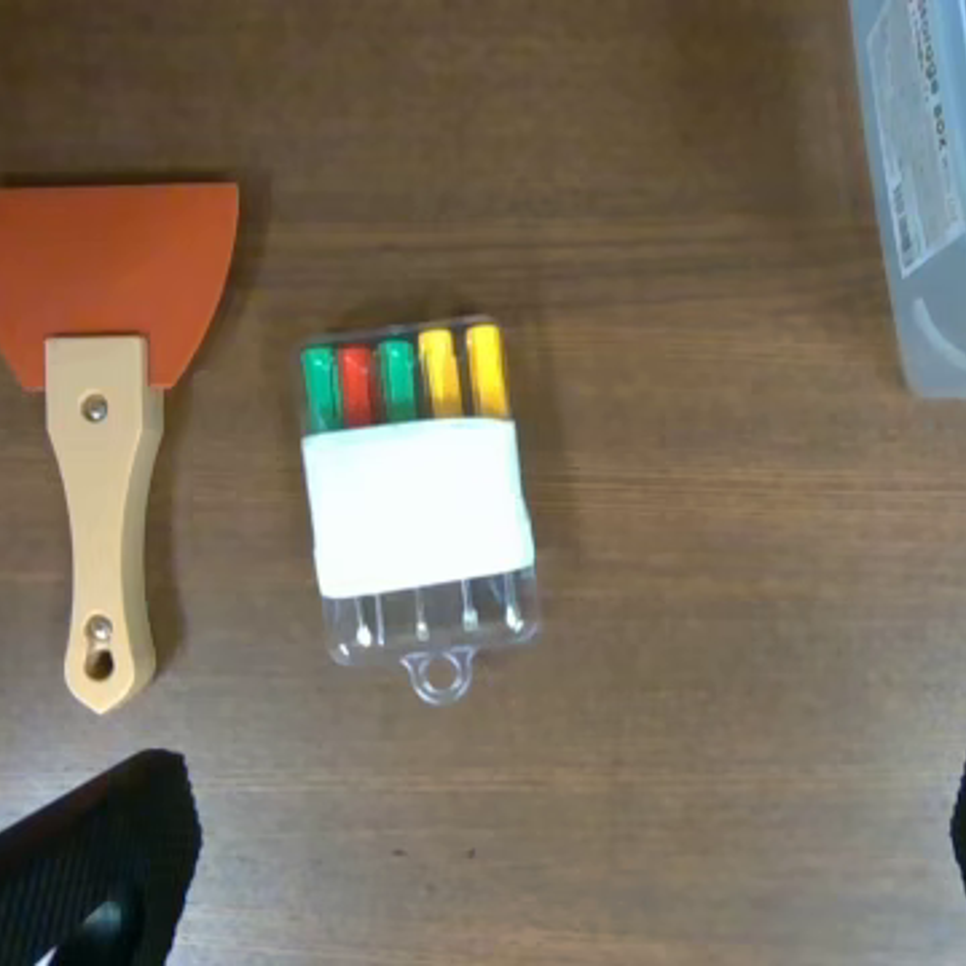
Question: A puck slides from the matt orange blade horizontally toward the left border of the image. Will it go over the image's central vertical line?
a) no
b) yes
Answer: a

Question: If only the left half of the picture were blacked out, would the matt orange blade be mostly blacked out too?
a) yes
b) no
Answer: a

